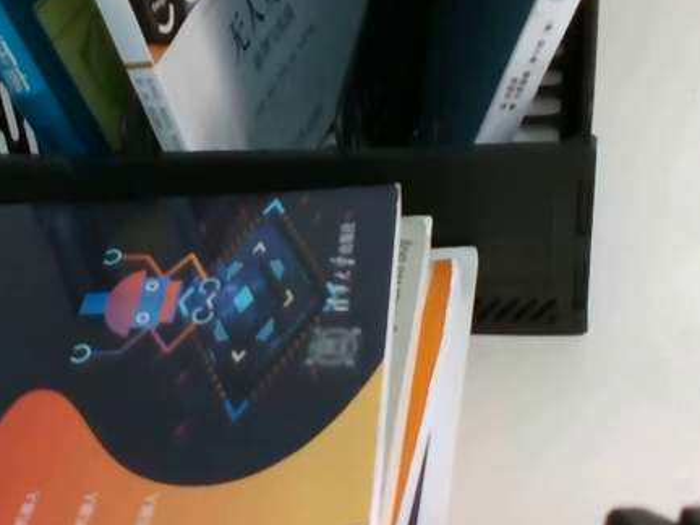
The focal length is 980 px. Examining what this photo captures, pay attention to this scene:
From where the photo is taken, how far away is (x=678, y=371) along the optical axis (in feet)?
1.203

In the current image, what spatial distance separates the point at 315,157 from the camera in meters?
0.339

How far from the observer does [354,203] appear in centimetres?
30.6

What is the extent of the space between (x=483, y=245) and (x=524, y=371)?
0.178 ft

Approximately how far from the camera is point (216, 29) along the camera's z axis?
399 mm

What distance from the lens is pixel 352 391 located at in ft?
0.840

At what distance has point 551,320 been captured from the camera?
0.380 metres

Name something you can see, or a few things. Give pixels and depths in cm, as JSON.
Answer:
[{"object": "book stand", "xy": [251, 175], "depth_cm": 34.8}]

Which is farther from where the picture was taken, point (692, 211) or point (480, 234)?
point (692, 211)

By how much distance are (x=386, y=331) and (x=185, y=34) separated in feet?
0.548

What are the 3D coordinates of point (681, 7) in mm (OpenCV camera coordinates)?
(170, -131, 532)

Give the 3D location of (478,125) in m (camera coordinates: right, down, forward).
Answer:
(0.045, -0.048, 0.355)

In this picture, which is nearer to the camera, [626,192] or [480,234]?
[480,234]

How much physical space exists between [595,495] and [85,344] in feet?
0.580

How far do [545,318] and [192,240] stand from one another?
0.147 meters

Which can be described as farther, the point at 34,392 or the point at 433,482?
the point at 433,482

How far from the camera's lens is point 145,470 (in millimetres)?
246

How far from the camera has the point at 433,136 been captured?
1.419 feet
